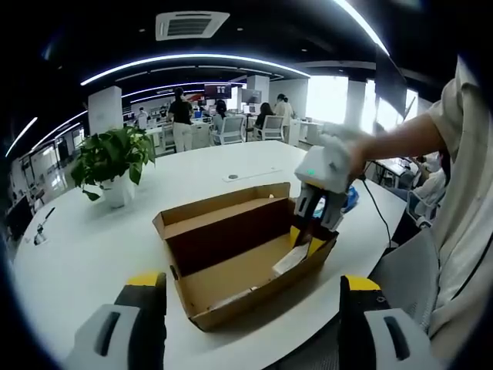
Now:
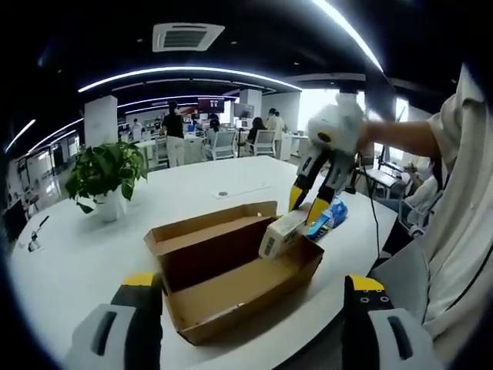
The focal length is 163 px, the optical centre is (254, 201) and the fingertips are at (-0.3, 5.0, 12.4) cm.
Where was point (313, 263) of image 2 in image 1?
[326, 246]
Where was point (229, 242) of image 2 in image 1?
[241, 224]
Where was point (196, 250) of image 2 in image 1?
[206, 232]
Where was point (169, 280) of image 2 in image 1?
[178, 264]
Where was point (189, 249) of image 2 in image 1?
[199, 231]
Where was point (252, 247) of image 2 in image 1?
[264, 229]
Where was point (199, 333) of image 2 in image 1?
[210, 319]
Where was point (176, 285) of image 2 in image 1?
[186, 269]
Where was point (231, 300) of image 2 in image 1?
[244, 284]
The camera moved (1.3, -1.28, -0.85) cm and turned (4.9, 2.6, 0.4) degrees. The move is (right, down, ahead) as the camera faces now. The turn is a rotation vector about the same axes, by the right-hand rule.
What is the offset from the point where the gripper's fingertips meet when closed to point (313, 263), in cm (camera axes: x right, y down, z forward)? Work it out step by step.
Same point in image 1: (326, 246)
Lens distortion: small
With the camera's turn undone = (326, 246) rotated by (-4.9, -2.6, -0.4) degrees = (320, 260)
Disparity in x = 320 - 313 = 7 px, too small to triangulate
Depth ≈ 27.7 cm
Right of the camera ≈ 11.1 cm
Down from the camera ≈ 11.6 cm
From the fingertips = (right, down, depth) - fingertips = (11.1, 11.6, 27.7) - (-0.3, 5.0, 12.4) = (11.4, 6.6, 15.3) cm
Is that point where the fingertips would close? no
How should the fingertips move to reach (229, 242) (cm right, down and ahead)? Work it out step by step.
Same point in image 1: (241, 224)
Lens distortion: small
With the camera's turn undone = (241, 224) rotated by (-4.9, -2.6, -0.4) degrees = (233, 239)
Disparity in x = 233 - 229 = 4 px, too small to triangulate
Depth ≈ 34.0 cm
Right of the camera ≈ -5.2 cm
Down from the camera ≈ 8.8 cm
From the fingertips = (right, down, depth) - fingertips = (-5.2, 8.8, 34.0) - (-0.3, 5.0, 12.4) = (-4.9, 3.8, 21.6) cm
Is that point where the fingertips would close? no
